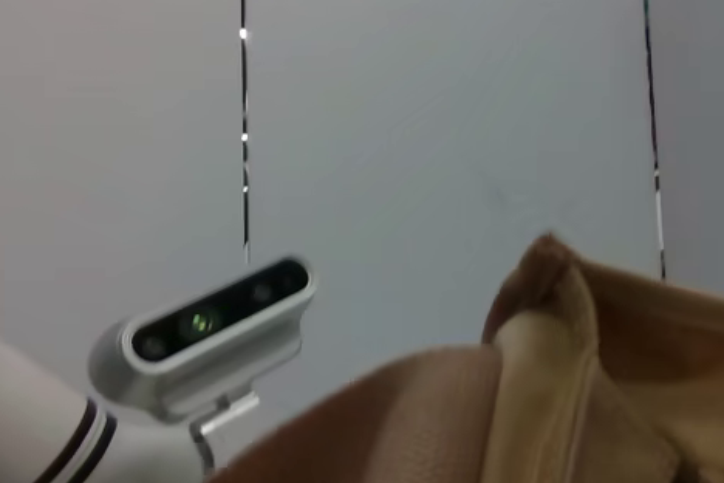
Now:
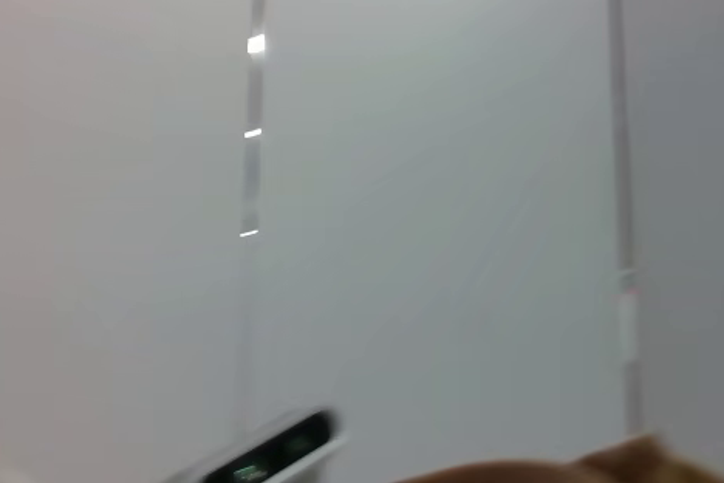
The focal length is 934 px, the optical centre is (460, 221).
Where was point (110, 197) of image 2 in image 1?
[96, 83]
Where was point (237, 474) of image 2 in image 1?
[187, 323]
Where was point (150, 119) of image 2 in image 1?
[135, 0]
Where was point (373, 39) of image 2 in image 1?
out of view
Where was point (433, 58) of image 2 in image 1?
out of view
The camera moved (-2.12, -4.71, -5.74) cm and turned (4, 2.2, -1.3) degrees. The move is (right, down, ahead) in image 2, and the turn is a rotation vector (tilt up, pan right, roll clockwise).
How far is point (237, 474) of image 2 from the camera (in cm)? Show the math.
Match in image 1: (187, 323)
Lens distortion: small
Without the rotation = (187, 323) rotated by (-4, -2.2, 1.3) degrees = (142, 384)
Parallax in x = 142 - 237 = -95 px
Pixels from centre = 142 - 460 = -318 px
Depth = (focal length * move right - pixels from centre * move ahead) / parallax = (934 * (-2.12) - (-318) * (-5.74)) / (-95) = (-1980.08 - 1825.32) / (-95) = -3805.4 / (-95) = 40.1 cm
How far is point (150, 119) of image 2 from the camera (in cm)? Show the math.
Match in image 1: (135, 0)
Lens distortion: small
Without the rotation = (135, 0) rotated by (-4, -2.2, 1.3) degrees = (104, 58)
Parallax in y = 58 - 119 = -61 px
Pixels from centre = 58 - 221 = -163 px
Depth = (focal length * move down - pixels from centre * move ahead) / parallax = (934 * (-4.71) - (-163) * (-5.74)) / (-61) = (-4399.14 - 935.62) / (-61) = -5334.76 / (-61) = 87.5 cm
